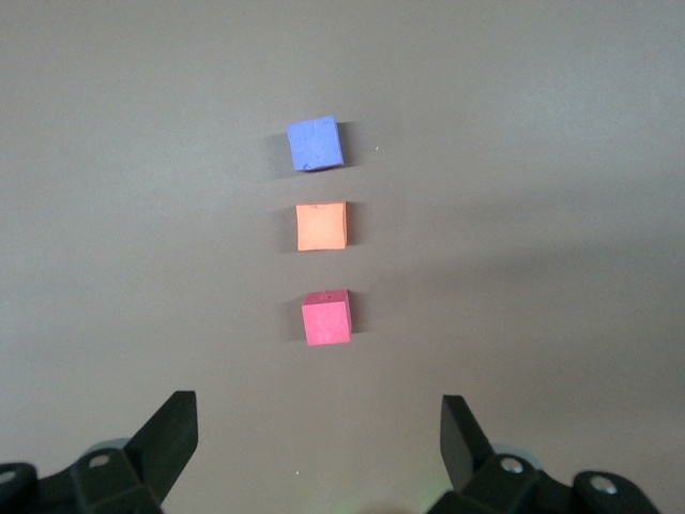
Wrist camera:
The orange block has a width of 0.063 m.
The physical width of the red-pink cube comes out to 0.062 m.
The depth of the orange block is 0.543 m.
